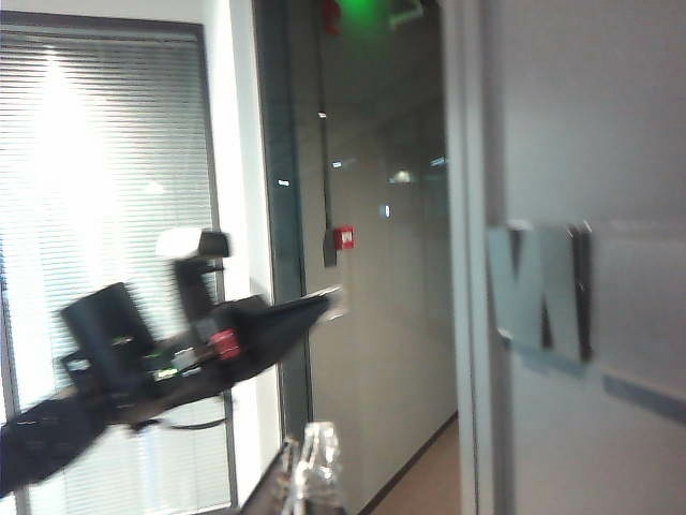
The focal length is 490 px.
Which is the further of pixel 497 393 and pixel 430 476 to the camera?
pixel 430 476

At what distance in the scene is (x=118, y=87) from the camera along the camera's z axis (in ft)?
5.471

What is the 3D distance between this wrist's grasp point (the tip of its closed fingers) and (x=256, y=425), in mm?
1632

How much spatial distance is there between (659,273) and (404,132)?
2006 millimetres

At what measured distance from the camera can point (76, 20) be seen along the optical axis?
5.263ft

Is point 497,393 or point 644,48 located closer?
point 644,48

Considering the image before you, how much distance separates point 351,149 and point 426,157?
49.2cm

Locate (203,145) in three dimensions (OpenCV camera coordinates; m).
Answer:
(-0.531, -0.402, 1.778)

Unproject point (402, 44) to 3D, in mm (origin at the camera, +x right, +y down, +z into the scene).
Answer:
(228, -905, 2096)

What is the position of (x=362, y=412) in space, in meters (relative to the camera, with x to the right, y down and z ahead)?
(0.060, 0.692, 2.159)

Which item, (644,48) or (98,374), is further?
(98,374)

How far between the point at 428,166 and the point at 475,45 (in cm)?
198.3

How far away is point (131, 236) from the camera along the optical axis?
1.707m

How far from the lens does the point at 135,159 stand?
169.9 centimetres

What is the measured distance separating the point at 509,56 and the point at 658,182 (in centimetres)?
14.8

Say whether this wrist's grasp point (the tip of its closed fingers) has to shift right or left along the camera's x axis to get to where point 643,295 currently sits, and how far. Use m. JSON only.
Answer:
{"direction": "right", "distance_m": 0.164}

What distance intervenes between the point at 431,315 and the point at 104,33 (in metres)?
1.807

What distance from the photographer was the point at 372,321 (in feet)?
7.025

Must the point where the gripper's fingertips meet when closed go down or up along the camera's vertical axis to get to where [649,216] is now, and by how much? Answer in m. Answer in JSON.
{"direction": "up", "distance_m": 0.058}

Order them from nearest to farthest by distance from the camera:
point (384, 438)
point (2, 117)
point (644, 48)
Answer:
point (644, 48), point (2, 117), point (384, 438)

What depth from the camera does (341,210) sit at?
1947 mm

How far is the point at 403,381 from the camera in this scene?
2345 mm

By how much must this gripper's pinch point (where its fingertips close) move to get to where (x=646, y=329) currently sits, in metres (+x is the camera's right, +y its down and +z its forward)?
(0.165, 0.002, 0.162)

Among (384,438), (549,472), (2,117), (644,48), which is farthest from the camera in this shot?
(384,438)

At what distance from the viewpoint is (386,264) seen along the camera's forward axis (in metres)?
2.174

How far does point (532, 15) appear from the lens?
1.070 feet

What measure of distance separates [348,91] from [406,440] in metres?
1.664
